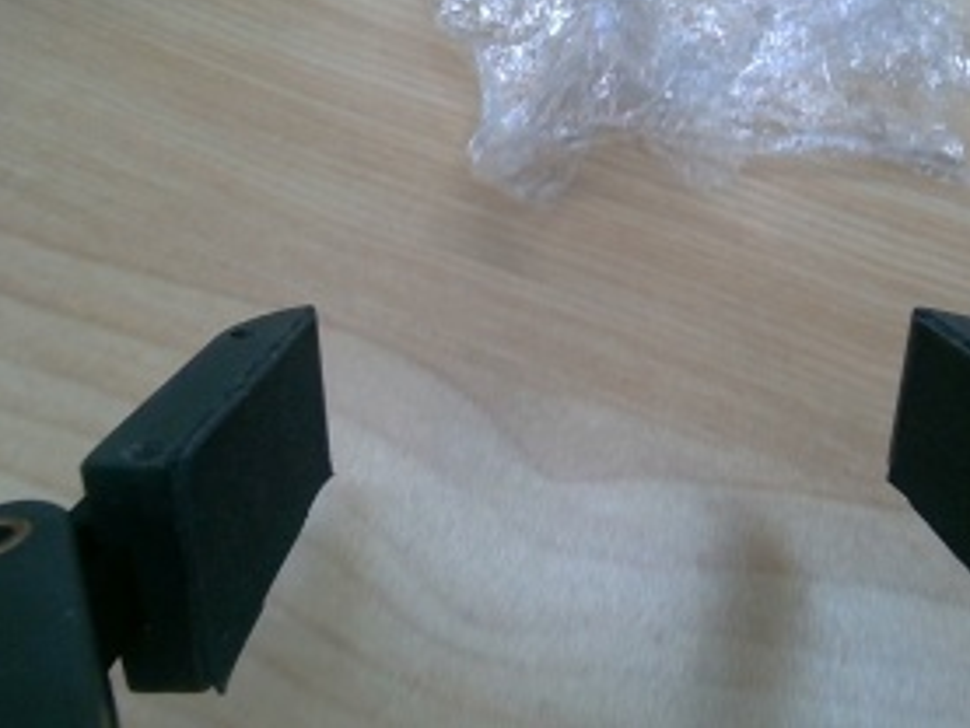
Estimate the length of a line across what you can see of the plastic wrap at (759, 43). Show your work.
Real size ~ 12.2 cm
Edge pixels: (467, 43), (964, 43)
Size in pixels = 964 - 467 = 497 px
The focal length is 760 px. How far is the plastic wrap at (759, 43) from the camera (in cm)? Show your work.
Distance from the camera = focal length * real size / size in pixels = 760 * 12.2 / 497 = 18.7 cm
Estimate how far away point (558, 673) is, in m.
0.108
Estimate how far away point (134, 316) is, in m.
0.132
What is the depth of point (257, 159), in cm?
15.3
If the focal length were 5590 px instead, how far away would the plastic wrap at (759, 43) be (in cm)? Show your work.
Distance from the camera = focal length * real size / size in pixels = 5590 * 12.2 / 497 = 137.2 cm
